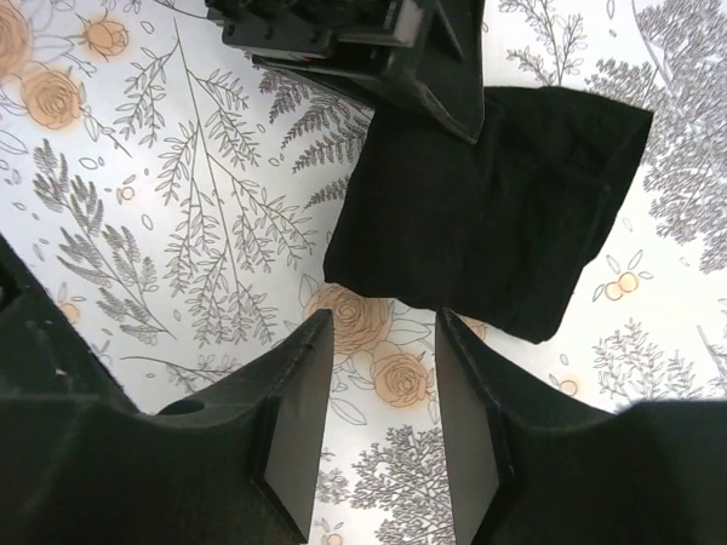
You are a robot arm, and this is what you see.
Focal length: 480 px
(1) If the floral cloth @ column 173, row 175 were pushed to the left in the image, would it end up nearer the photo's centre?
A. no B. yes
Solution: A
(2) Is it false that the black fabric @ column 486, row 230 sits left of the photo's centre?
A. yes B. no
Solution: A
